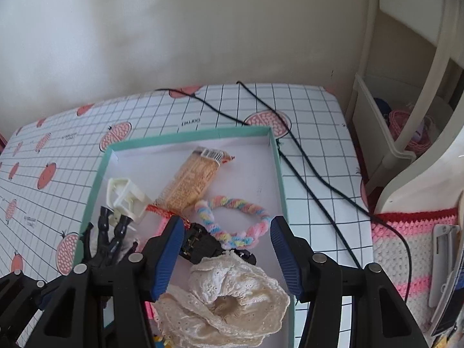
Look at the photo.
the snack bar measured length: 85 millimeters
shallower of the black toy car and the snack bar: the black toy car
